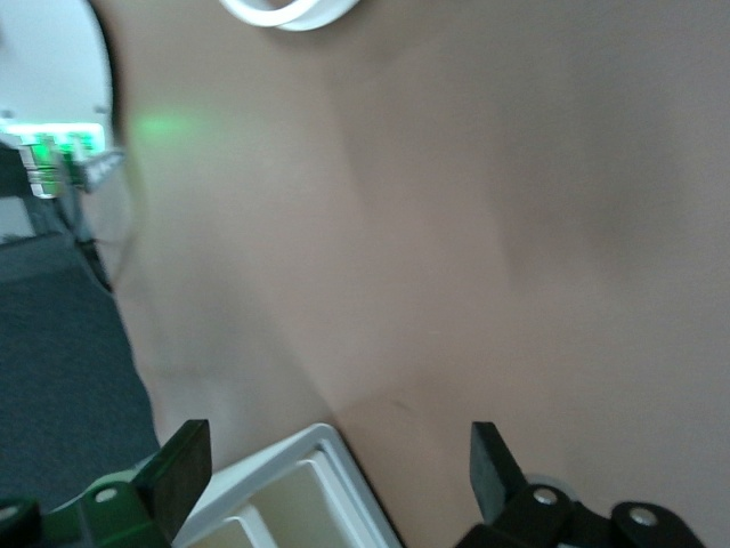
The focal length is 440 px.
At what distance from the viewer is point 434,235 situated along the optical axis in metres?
0.246

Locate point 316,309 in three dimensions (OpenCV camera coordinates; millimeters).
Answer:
(-39, 23, 333)

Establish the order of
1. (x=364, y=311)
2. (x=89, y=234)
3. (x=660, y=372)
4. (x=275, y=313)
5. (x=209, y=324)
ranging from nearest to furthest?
(x=660, y=372)
(x=364, y=311)
(x=275, y=313)
(x=209, y=324)
(x=89, y=234)

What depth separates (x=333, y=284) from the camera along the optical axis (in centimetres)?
31.2

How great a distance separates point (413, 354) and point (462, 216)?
3.81 inches

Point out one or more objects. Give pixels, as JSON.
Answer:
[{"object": "cabinet", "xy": [284, 492]}, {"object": "white ring", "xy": [291, 13]}]

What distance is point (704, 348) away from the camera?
0.576 ft

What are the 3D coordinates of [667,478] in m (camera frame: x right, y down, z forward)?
(0.136, 0.091, 0.199)

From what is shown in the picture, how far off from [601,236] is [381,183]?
0.402 feet

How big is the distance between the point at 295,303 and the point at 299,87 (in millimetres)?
156

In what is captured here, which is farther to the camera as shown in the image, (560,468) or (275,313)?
(275,313)

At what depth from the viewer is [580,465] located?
0.225 m

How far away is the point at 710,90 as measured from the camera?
0.504 ft

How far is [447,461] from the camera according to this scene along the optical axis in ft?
0.941

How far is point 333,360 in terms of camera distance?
336mm

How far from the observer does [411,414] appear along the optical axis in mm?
296

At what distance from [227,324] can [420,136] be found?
0.929 feet

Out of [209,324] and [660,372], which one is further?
[209,324]
